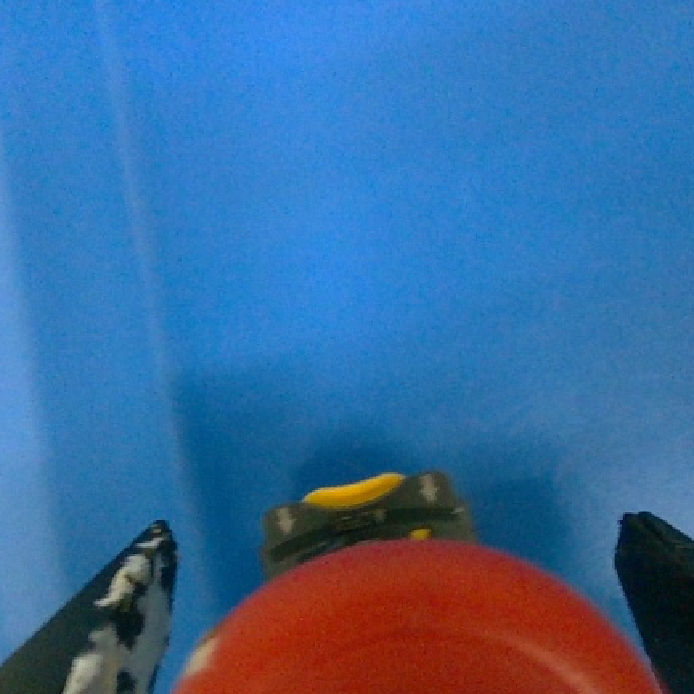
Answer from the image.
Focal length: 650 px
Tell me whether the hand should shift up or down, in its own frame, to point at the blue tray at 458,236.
To aim directly at the blue tray at 458,236, the end effector must shift, in its own frame, up.

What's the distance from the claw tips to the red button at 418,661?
The gap from the gripper tips to the red button at 418,661 is around 4.2 centimetres.

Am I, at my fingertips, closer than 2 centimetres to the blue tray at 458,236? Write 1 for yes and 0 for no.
0

